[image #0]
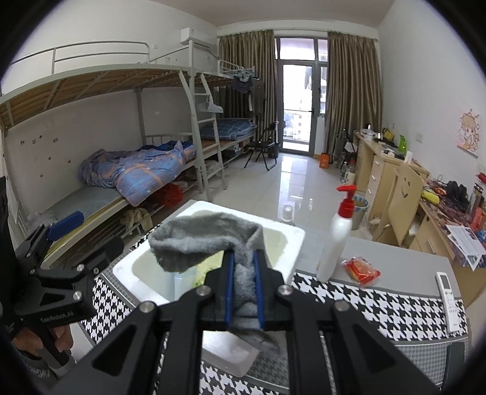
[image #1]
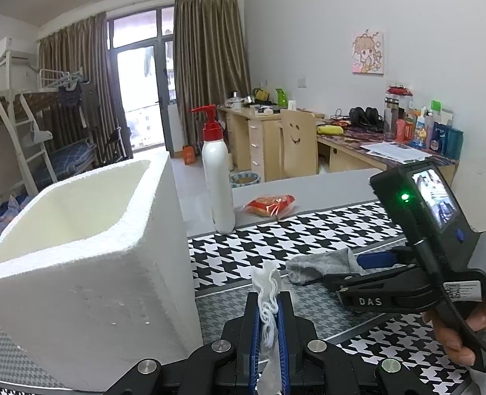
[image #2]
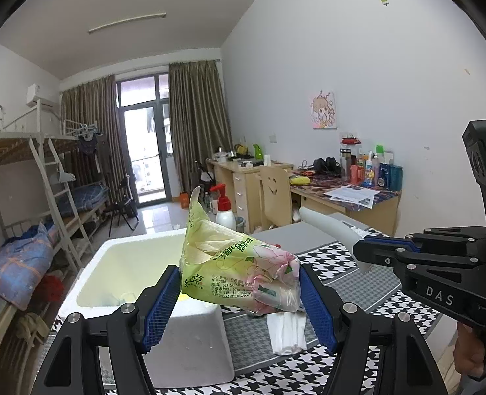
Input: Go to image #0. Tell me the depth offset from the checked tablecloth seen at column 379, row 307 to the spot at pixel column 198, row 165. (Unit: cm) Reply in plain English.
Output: Roughly 182cm.
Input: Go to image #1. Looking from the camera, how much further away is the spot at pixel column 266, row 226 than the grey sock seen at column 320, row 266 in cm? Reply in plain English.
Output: It's 13cm farther away.
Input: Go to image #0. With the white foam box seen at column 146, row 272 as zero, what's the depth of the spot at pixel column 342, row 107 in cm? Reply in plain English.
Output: About 254cm further away.
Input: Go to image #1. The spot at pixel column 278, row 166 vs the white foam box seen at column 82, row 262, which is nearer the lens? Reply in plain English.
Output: Pretty sure it's the white foam box seen at column 82, row 262.
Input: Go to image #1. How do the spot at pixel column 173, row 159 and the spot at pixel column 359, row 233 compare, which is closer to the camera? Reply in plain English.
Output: The spot at pixel column 359, row 233 sits closer.
